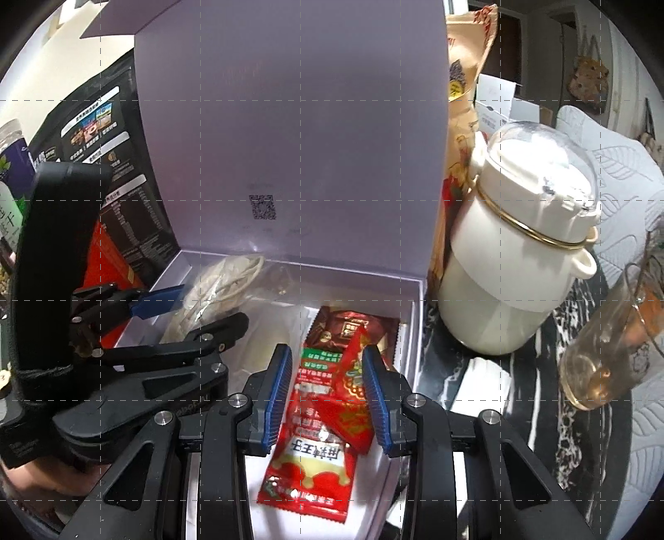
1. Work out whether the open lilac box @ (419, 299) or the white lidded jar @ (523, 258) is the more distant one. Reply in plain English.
The open lilac box is deeper.
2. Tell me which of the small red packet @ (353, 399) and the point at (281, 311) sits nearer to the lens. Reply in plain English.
It's the small red packet @ (353, 399).
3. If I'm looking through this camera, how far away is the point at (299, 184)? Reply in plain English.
Approximately 14.4 centimeters.
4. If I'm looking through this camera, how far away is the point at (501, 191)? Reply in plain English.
10.0 centimeters.
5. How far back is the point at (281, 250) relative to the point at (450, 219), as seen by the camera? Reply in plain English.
3.8 centimeters farther.
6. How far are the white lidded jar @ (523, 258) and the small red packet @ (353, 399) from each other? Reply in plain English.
11.9 centimeters or so.
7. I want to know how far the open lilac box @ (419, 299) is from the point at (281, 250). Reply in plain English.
That's roughly 10.3 centimeters.
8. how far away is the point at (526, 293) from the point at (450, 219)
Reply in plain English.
~6.7 centimeters
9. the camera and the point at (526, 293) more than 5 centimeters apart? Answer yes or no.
yes
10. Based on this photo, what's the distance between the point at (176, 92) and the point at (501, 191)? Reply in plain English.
Around 20.9 centimeters, point to point.
